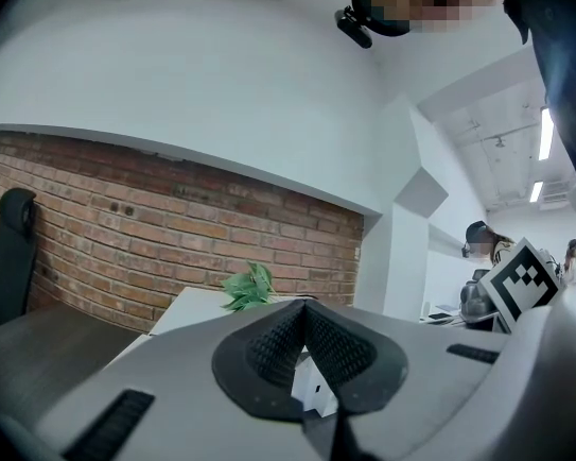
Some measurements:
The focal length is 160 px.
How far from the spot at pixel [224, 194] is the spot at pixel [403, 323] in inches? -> 24.8 in.
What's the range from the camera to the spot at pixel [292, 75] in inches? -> 22.0 in.
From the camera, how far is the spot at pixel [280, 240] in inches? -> 25.9 in.
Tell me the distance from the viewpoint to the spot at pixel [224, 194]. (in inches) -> 23.0 in.
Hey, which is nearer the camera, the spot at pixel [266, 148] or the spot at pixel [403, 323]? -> The spot at pixel [403, 323].
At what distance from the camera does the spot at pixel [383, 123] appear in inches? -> 29.4 in.
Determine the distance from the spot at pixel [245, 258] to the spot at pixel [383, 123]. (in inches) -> 41.5 in.
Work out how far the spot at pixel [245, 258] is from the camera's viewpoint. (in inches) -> 23.9 in.
